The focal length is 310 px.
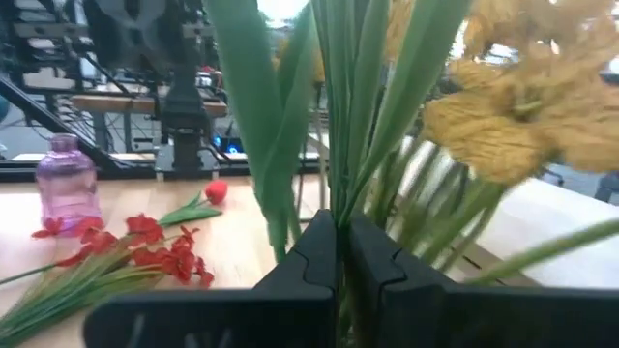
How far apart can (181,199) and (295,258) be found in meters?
0.533

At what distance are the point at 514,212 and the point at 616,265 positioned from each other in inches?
2.90

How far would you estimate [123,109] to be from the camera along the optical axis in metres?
1.653

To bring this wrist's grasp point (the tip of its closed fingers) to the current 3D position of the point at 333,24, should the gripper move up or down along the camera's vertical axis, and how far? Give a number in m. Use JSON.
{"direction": "up", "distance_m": 0.062}

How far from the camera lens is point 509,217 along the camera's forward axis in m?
0.237

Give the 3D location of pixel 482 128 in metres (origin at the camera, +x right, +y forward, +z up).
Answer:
(0.074, 0.133, 0.019)

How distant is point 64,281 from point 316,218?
33.1 centimetres

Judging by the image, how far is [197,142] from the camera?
641mm

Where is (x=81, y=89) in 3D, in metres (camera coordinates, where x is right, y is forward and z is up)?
(-1.238, 1.694, 0.449)

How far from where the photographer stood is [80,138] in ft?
1.872

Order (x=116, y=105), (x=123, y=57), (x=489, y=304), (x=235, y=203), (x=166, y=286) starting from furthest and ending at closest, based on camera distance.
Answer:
1. (x=116, y=105)
2. (x=235, y=203)
3. (x=166, y=286)
4. (x=123, y=57)
5. (x=489, y=304)

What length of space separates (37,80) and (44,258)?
171.8cm

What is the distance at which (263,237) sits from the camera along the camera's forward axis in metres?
0.461

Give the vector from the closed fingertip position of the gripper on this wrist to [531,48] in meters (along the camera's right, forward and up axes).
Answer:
(0.083, 0.020, 0.070)

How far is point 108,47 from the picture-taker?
0.253 m

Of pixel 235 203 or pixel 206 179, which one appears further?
pixel 206 179

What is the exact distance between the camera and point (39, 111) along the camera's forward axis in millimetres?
533

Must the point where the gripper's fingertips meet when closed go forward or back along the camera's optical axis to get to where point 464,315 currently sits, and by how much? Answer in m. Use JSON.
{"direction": "back", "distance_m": 0.074}

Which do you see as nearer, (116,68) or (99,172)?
(116,68)

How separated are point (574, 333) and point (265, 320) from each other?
0.034m

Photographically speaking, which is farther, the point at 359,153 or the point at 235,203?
the point at 235,203

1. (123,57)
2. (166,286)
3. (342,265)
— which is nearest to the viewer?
(342,265)

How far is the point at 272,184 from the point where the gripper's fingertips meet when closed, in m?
0.032

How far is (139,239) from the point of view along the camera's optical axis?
0.352 metres

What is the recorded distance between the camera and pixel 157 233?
0.351 meters

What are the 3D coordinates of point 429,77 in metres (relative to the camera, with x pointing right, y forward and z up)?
(0.036, 0.092, 0.028)

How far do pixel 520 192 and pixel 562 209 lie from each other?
0.126 ft
